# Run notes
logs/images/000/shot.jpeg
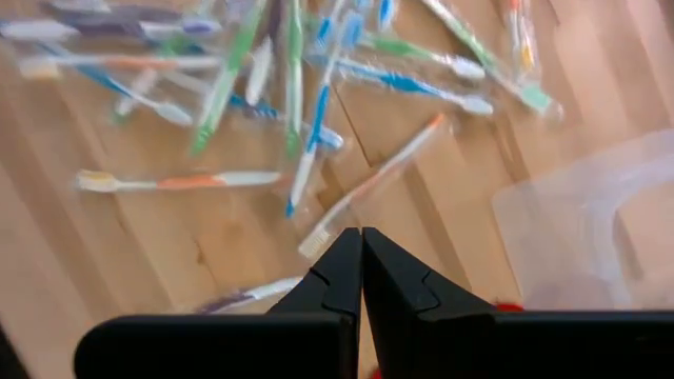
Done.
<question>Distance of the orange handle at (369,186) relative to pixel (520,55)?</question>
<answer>~19.2 cm</answer>
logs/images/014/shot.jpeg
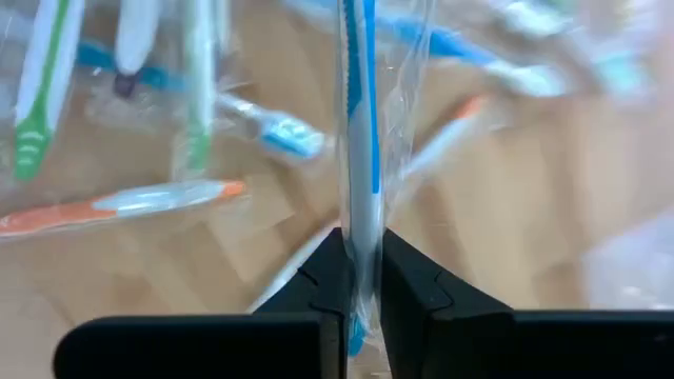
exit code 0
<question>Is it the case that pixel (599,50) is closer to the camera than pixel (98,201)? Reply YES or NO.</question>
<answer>NO</answer>
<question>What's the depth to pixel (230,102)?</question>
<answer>~17.0 cm</answer>
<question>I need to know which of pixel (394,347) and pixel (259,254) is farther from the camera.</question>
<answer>pixel (259,254)</answer>
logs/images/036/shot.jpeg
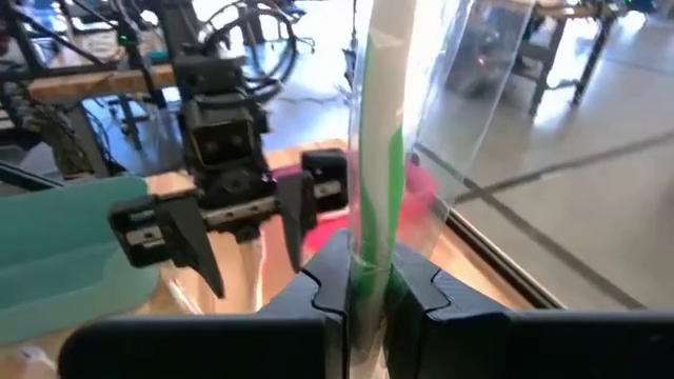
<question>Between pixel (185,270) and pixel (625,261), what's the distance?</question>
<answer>~199.2 cm</answer>
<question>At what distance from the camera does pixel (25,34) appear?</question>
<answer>~128.7 cm</answer>
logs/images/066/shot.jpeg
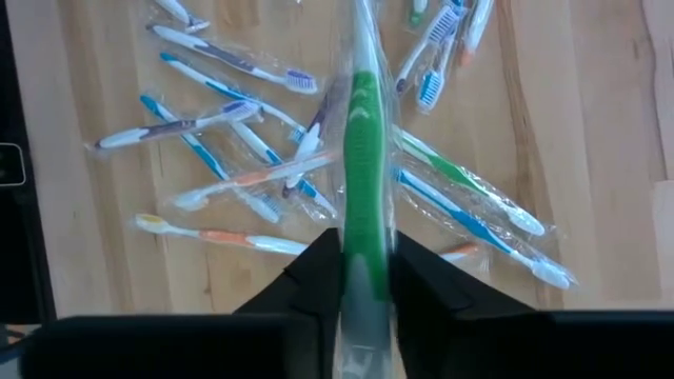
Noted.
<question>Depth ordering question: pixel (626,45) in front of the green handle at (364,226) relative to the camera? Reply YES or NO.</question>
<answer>NO</answer>
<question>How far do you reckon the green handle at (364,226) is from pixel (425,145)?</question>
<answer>~22.1 cm</answer>
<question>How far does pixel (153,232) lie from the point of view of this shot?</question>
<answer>~34.2 cm</answer>
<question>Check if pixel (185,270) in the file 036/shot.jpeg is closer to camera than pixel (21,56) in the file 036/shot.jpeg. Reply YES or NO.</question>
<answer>YES</answer>
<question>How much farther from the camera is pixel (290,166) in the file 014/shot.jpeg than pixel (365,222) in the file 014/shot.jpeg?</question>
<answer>~9.4 cm</answer>
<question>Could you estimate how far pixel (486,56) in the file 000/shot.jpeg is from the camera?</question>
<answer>~31.9 cm</answer>
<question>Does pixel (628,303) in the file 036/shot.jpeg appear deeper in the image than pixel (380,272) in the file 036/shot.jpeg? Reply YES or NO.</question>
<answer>YES</answer>
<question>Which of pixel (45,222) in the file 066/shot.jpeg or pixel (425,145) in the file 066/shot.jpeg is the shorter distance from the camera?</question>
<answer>pixel (425,145) in the file 066/shot.jpeg</answer>
